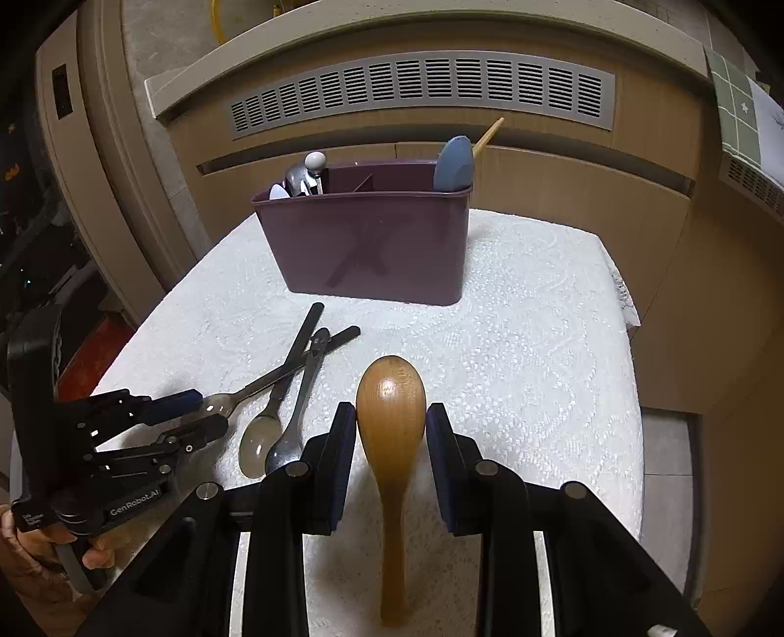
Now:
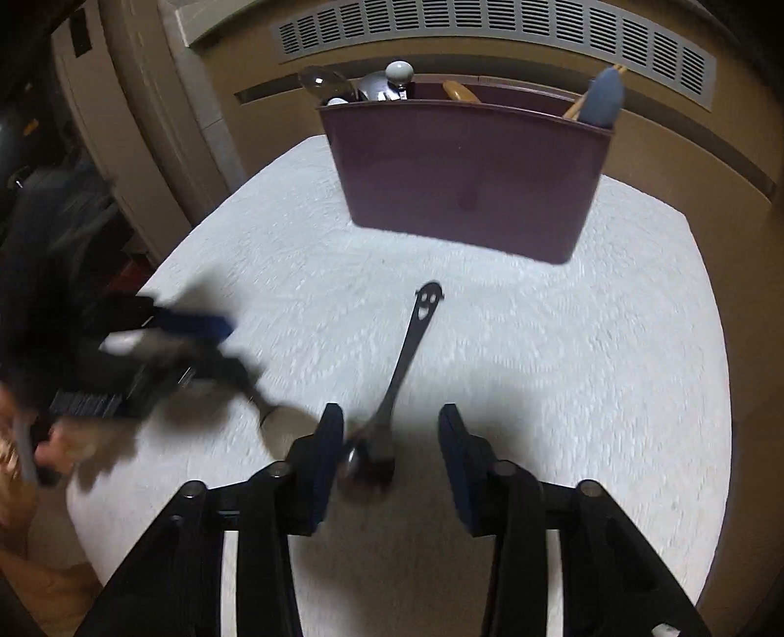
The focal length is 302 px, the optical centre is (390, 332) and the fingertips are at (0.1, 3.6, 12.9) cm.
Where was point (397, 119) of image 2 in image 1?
[308, 211]
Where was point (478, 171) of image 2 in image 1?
[374, 241]
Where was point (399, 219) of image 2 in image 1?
[321, 284]
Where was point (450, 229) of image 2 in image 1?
[359, 289]
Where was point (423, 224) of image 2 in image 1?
[339, 287]
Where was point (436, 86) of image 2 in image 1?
[346, 170]
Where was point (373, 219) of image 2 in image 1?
[302, 286]
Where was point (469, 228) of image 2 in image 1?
[374, 286]
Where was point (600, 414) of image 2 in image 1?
[475, 421]
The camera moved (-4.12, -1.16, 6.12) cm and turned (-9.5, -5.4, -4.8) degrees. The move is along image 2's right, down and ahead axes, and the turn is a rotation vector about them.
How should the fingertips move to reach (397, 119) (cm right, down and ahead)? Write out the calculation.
Match in image 1: (308, 211)
Lens distortion: too large to triangulate
Depth ~ 14.4 cm
Right of the camera ~ 0.4 cm
Down from the camera ~ -12.3 cm
From the fingertips = (right, down, depth) - fingertips = (0.4, -12.3, 14.4) - (0.1, 3.6, 12.9) = (0.3, -15.9, 1.5) cm
Between the fingers? no
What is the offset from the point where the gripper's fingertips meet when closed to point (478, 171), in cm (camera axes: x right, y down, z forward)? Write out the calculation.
Match in image 1: (374, 241)
Lens distortion: too large to triangulate
Depth ~ 15.5 cm
Right of the camera ~ 5.2 cm
Down from the camera ~ -9.5 cm
From the fingertips = (right, down, depth) - fingertips = (5.2, -9.5, 15.5) - (0.1, 3.6, 12.9) = (5.1, -13.1, 2.6) cm
Between the fingers? no
